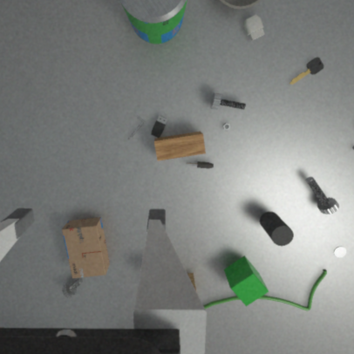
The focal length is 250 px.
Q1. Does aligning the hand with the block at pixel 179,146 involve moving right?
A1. yes

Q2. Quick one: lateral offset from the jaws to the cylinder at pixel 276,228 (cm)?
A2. right by 20.3 cm

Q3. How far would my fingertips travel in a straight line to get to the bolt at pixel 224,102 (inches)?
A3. 10.8 in

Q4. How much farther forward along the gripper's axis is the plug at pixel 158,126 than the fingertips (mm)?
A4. 244 mm

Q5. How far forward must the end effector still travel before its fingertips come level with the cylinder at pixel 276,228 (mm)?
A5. 203 mm

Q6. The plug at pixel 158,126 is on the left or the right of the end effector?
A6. right

